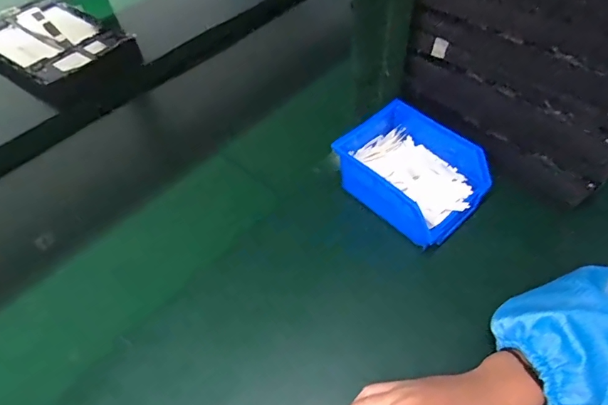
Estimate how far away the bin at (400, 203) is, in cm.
44.5
